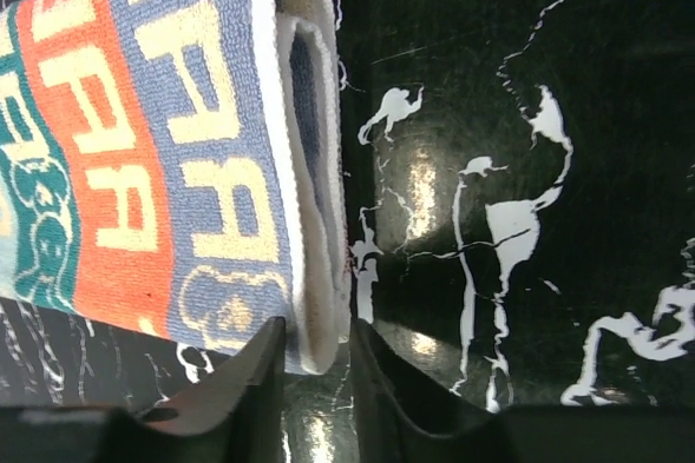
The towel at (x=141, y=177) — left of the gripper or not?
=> yes
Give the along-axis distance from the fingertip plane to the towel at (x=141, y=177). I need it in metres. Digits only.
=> 0.060
